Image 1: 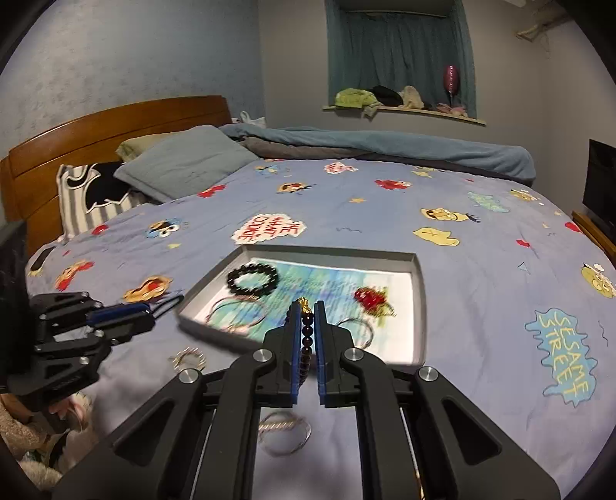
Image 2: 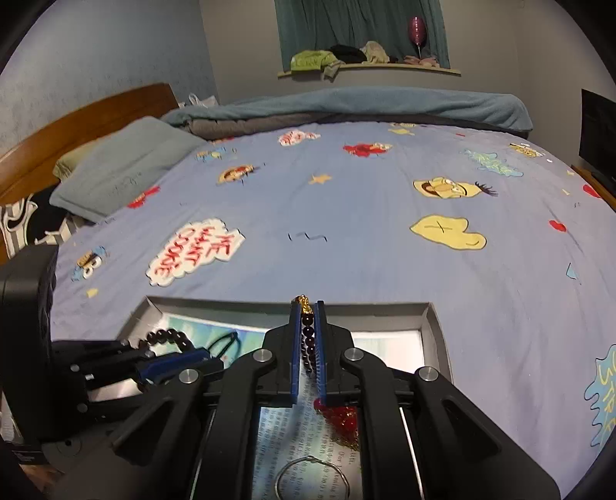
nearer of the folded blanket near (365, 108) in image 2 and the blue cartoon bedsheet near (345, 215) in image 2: the blue cartoon bedsheet
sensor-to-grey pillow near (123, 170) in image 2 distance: 636 mm
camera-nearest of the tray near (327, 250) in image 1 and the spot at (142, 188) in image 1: the tray near (327, 250) in image 1
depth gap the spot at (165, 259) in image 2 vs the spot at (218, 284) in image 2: 58 mm
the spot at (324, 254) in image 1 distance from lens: 371 mm
